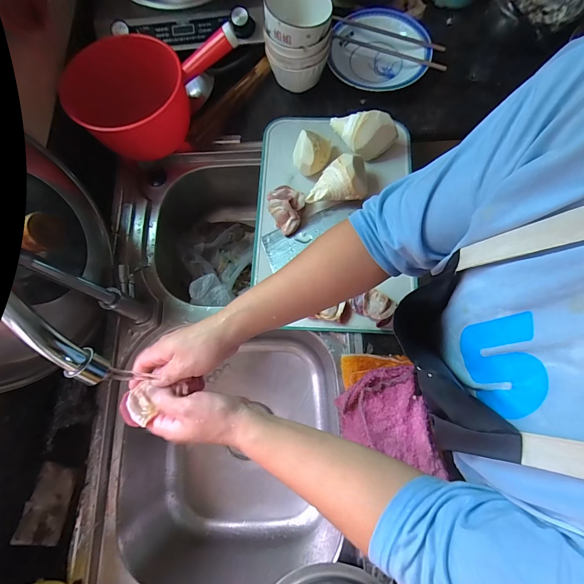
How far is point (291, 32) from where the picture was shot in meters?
0.50

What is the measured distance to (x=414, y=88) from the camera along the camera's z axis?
0.60m

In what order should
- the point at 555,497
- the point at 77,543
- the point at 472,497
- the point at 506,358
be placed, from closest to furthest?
the point at 555,497 < the point at 506,358 < the point at 472,497 < the point at 77,543

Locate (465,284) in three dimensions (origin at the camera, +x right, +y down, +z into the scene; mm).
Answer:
(143, -6, 256)

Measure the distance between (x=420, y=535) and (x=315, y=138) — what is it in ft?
1.75

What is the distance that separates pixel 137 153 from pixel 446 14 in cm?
70.1

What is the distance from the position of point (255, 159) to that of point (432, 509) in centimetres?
59.7

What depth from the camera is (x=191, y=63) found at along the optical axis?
1.735 feet

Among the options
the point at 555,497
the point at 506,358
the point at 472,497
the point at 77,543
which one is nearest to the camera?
the point at 555,497

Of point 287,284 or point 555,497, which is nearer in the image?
point 555,497

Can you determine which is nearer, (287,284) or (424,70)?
(287,284)

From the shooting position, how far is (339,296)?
35.2 cm

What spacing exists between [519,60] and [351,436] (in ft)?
2.55

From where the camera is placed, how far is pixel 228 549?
551mm

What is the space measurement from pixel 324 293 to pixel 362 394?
194 millimetres

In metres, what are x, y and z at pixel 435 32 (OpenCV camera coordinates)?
(0.310, -0.559, 0.677)

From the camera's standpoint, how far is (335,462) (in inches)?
11.71

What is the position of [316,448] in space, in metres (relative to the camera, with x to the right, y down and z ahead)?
(0.025, 0.156, 0.309)

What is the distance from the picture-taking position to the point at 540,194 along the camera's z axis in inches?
7.61

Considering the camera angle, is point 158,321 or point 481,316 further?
point 158,321

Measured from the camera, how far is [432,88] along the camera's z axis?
60.9 centimetres

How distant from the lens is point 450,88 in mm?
618

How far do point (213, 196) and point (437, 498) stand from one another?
2.083 feet
